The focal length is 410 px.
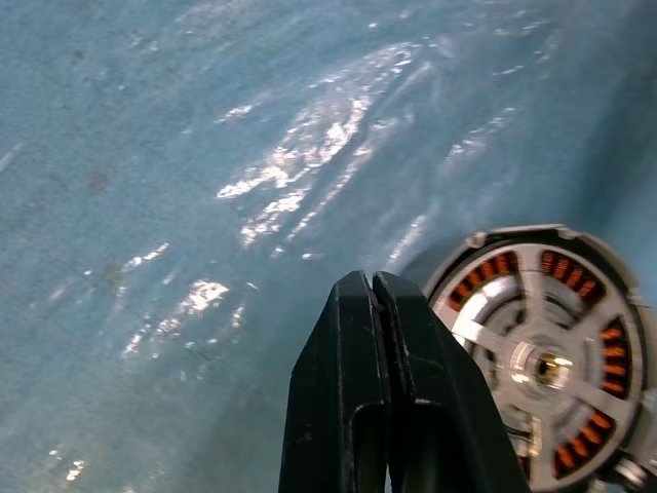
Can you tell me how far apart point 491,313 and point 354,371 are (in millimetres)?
70

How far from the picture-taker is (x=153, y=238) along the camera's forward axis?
13.2 centimetres

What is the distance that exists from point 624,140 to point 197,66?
0.180 meters

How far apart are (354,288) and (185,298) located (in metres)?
0.074

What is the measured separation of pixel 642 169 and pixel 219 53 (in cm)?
18.4

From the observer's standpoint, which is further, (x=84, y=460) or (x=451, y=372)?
(x=84, y=460)

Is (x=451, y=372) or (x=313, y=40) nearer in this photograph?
(x=451, y=372)

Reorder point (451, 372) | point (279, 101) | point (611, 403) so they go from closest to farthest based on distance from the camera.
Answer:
1. point (451, 372)
2. point (611, 403)
3. point (279, 101)

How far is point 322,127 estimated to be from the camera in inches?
5.76

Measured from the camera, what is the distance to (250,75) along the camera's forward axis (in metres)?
0.141

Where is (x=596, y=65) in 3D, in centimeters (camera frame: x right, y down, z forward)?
(11.9, -8.0, 17.5)

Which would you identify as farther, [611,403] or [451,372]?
[611,403]

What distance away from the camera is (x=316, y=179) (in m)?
0.145

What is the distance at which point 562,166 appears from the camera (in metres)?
0.168

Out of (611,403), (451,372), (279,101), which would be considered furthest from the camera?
(279,101)

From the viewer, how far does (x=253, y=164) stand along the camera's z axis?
0.140 meters

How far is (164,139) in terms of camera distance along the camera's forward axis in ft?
0.439

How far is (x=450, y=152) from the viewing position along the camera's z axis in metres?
0.157

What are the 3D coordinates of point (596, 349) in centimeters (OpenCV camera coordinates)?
(8.0, 3.0, 11.8)

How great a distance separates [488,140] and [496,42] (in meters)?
0.042

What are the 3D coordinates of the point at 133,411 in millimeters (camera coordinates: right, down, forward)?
(-62, 53, 130)

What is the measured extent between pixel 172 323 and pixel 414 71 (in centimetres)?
12.7

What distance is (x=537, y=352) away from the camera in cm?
11.5
